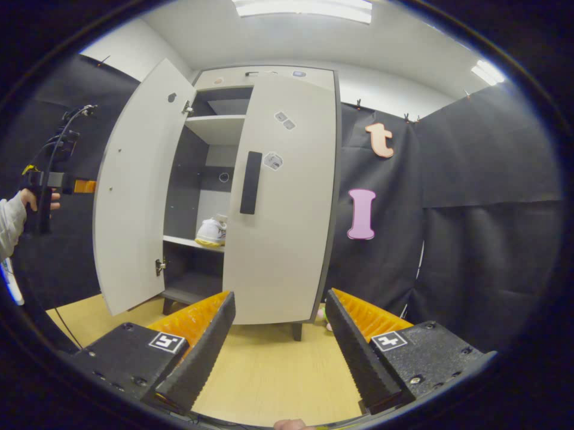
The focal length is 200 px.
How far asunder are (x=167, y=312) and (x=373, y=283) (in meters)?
1.12

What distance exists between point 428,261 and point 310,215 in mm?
1014

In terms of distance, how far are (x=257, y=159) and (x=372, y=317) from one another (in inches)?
16.30

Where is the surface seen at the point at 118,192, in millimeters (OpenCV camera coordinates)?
(-370, -60, 297)

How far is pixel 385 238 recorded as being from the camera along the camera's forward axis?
1044 millimetres

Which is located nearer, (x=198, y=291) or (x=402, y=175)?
(x=198, y=291)

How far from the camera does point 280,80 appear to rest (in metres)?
0.46

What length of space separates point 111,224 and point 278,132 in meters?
0.48

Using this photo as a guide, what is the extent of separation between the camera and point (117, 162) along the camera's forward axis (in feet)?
0.89

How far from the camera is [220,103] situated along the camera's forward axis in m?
0.61

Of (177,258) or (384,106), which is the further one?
(384,106)

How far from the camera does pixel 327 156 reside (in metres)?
0.48

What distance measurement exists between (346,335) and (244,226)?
0.37 metres

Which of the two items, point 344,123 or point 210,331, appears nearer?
point 210,331

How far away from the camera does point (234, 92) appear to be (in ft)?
1.74

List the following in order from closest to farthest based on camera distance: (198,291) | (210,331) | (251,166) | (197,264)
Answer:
(210,331), (251,166), (198,291), (197,264)

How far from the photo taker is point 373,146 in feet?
3.46

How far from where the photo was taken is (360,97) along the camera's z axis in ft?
3.54

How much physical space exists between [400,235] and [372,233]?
0.691ft

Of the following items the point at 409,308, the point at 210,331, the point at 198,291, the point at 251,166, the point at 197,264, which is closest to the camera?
the point at 210,331

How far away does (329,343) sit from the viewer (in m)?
0.47

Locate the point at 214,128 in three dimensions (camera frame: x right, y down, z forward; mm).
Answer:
(-252, -354, 585)

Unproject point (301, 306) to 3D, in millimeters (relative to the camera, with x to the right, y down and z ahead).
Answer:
(41, 277, 460)
